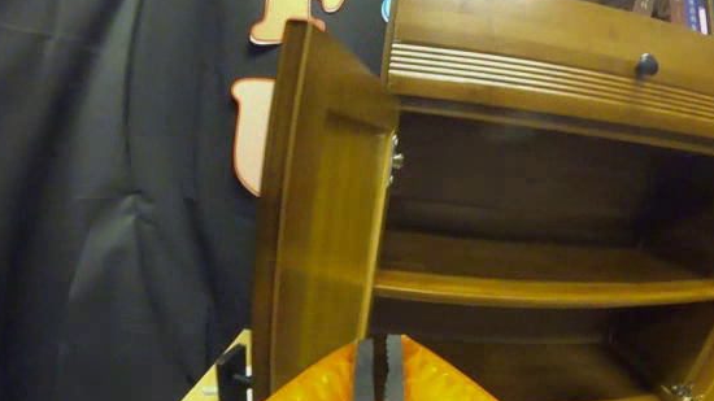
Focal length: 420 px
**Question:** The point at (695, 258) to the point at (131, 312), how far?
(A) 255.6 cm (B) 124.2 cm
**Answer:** B

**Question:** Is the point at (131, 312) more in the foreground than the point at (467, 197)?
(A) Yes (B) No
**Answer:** B

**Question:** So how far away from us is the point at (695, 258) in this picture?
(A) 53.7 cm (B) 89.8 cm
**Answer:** A

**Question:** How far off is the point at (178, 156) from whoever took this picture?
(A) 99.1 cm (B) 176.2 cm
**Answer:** A

